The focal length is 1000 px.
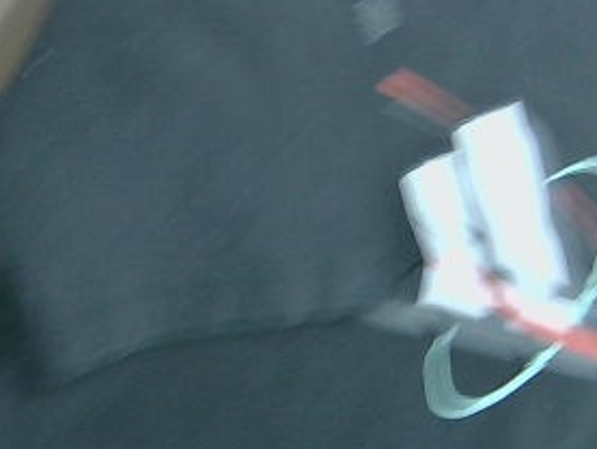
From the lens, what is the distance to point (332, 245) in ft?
1.271

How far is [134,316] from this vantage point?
12.97 inches

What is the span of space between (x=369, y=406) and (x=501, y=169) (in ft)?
0.428

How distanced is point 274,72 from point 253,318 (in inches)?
3.70

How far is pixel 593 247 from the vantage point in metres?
0.485

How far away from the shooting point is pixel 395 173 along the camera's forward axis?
0.414 metres

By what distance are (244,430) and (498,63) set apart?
0.696ft

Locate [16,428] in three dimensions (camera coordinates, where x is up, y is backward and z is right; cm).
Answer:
(-6.3, -30.5, -8.8)

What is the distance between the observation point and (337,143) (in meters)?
0.396

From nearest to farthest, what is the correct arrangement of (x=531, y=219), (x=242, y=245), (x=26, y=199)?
(x=26, y=199), (x=242, y=245), (x=531, y=219)

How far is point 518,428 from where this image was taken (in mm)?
436

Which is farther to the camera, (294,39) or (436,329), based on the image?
(436,329)

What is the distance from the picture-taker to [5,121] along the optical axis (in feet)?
1.013

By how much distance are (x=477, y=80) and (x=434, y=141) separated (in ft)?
0.134

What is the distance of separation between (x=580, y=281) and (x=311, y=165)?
0.522ft

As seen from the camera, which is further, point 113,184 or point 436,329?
point 436,329

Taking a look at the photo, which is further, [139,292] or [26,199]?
[139,292]

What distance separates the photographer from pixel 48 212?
0.313 m

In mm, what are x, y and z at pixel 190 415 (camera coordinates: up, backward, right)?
(-66, -344, -37)

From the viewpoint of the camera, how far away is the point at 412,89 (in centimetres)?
43.3

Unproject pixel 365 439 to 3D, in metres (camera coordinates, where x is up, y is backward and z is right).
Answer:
(-0.081, -0.387, 0.025)

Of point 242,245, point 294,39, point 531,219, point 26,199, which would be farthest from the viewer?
point 531,219

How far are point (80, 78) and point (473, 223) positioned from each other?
19.1 cm
